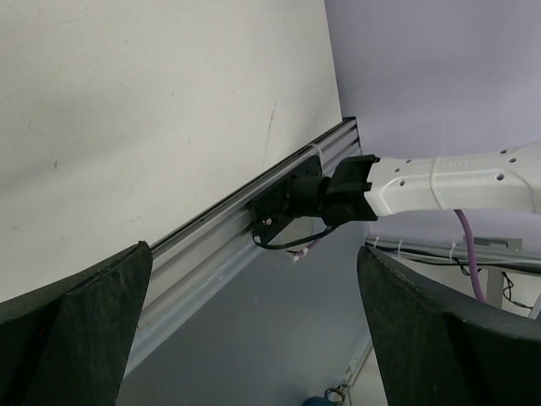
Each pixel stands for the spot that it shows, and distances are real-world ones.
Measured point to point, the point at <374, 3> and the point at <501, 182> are 44.9 centimeters apart.
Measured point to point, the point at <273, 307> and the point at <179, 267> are 20.5 centimeters apart.
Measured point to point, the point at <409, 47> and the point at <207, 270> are 53.3 centimeters apart.
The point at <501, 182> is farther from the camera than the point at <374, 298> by 24.2 centimeters.
